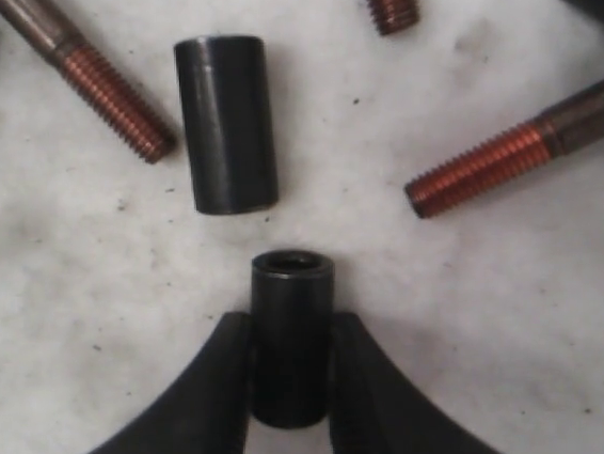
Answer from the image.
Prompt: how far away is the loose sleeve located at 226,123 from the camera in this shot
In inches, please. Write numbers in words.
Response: Four inches

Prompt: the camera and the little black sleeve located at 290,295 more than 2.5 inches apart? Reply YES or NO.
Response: YES

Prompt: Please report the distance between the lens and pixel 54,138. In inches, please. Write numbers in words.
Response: Five inches

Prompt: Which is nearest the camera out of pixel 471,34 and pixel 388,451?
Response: Pixel 388,451

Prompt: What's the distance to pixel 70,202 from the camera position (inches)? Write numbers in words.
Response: Five inches

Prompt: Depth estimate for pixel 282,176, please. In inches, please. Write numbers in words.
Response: Five inches

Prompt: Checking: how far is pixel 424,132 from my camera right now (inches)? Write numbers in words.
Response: Four inches

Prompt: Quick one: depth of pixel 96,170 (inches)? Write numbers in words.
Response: Five inches

